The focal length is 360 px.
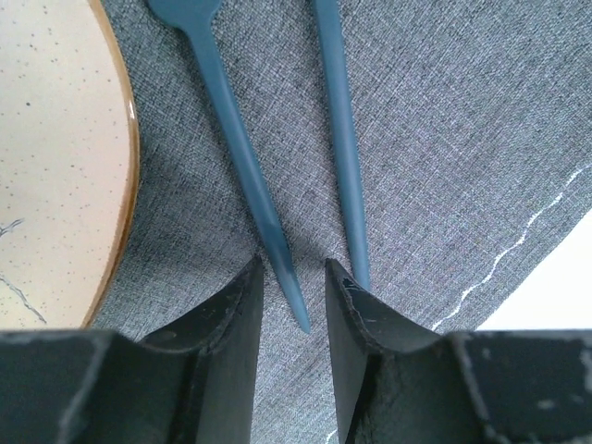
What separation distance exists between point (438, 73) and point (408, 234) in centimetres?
6.5

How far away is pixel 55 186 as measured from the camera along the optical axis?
0.11 meters

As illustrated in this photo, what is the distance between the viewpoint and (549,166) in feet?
0.50

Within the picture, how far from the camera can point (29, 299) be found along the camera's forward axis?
0.407ft

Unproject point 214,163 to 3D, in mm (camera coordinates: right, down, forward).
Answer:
(-30, -21, 129)

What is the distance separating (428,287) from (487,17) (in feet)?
0.37

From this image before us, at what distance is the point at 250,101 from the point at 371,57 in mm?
44

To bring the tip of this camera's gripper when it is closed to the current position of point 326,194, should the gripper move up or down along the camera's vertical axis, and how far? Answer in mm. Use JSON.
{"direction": "up", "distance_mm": 30}

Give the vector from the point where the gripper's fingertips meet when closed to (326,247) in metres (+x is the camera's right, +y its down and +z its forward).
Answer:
(0.014, -0.008, 0.003)

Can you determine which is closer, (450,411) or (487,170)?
(450,411)

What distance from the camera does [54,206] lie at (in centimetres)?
11.3

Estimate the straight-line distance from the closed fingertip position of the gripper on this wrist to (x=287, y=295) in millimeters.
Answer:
16

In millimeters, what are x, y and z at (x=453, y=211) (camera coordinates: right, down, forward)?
(67, -5, 156)

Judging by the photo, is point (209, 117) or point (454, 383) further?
point (209, 117)

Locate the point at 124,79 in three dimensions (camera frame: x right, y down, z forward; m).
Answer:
(-0.044, -0.036, 0.091)

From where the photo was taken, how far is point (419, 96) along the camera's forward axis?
0.13 meters

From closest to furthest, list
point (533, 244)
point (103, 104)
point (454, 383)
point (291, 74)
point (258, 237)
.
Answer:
point (454, 383), point (103, 104), point (291, 74), point (258, 237), point (533, 244)

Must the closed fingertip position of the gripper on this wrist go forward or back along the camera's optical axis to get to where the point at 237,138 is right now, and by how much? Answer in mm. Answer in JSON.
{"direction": "back", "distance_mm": 26}

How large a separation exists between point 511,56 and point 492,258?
88 mm

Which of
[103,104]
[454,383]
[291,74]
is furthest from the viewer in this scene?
[291,74]

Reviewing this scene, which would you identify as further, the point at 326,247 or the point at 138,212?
the point at 326,247

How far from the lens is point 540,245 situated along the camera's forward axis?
0.563 feet

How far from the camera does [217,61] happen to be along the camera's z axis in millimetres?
113

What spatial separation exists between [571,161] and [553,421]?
0.537 ft

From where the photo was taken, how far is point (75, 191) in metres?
0.11

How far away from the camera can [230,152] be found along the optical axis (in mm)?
127
